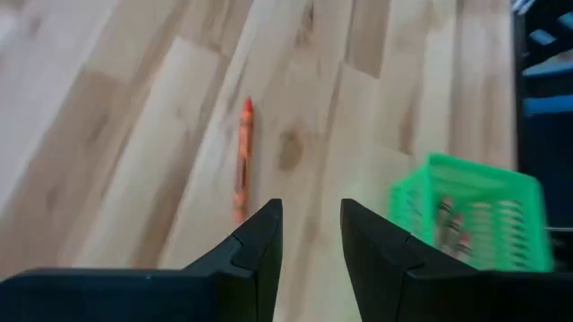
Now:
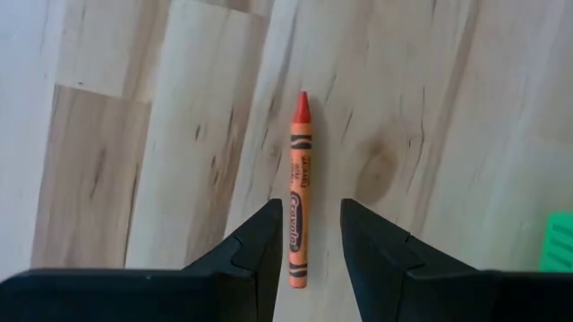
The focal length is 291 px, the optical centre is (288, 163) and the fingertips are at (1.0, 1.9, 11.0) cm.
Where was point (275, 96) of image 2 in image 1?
[231, 100]
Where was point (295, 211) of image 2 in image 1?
[242, 166]
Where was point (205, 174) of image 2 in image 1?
[179, 140]
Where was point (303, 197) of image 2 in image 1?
[247, 158]
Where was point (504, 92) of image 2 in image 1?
[358, 118]
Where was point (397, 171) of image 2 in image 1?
[304, 152]
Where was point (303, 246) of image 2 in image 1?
[246, 190]
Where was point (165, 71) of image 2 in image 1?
[163, 74]
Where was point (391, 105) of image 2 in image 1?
[298, 114]
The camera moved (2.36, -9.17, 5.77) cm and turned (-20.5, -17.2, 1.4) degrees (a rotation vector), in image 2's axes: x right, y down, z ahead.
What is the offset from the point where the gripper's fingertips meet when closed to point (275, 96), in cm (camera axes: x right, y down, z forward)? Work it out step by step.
Match in image 1: (231, 100)
Lens distortion: small
Corrected for the turn = (231, 100) rotated by (20.5, 17.2, -1.4) degrees = (315, -22)
Parallax in y = -22 - 96 = -118 px
Pixels from centre = -22 - 163 = -185 px
Depth = (focal length * move down - pixels from centre * move ahead) / parallax = (291 * (-9.17) - (-185) * 5.77) / (-118) = (-2668.47 - (-1067.45)) / (-118) = -1601.02 / (-118) = 13.6 cm
Right of the camera = (x - centre x) * depth / focal length = (275 - 288) * 13.6 / 291 = -0.6 cm
Down from the camera = (y - centre y) * depth / focal length = (96 - 163) * 13.6 / 291 = -3.1 cm
Offset = (right, down, depth) - fingertips = (-0.6, -3.1, 13.6) - (1.0, 1.9, 11.0) = (-1.6, -5.0, 2.6) cm
Would closing now pinch that exact spot? no
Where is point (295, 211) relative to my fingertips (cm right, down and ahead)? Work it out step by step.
Match in image 1: (242, 166)
Lens distortion: small
Corrected for the turn = (242, 166) rotated by (20.5, 17.2, -1.4) degrees = (330, 57)
Parallax in y = 57 - 211 = -154 px
Pixels from centre = 57 - 163 = -106 px
Depth = (focal length * move down - pixels from centre * move ahead) / parallax = (291 * (-9.17) - (-106) * 5.77) / (-154) = (-2668.47 - (-611.62)) / (-154) = -2056.85 / (-154) = 13.4 cm
Right of the camera = (x - centre x) * depth / focal length = (295 - 288) * 13.4 / 291 = 0.3 cm
Down from the camera = (y - centre y) * depth / focal length = (211 - 163) * 13.4 / 291 = 2.2 cm
Offset = (right, down, depth) - fingertips = (0.3, 2.2, 13.4) - (1.0, 1.9, 11.0) = (-0.7, 0.3, 2.4) cm
Would closing now pinch that exact spot? no
